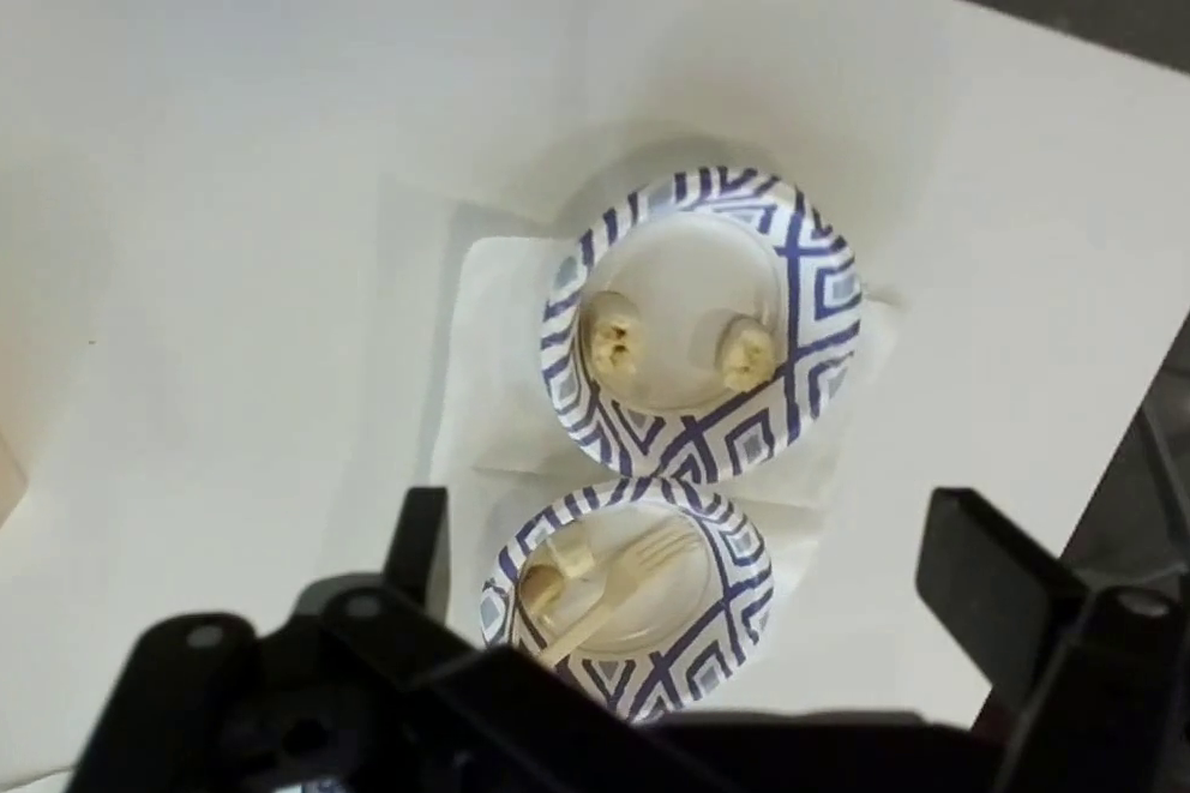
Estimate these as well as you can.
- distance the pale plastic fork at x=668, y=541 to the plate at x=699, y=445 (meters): 0.064
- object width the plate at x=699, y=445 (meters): 0.148
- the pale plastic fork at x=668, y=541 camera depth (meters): 0.470
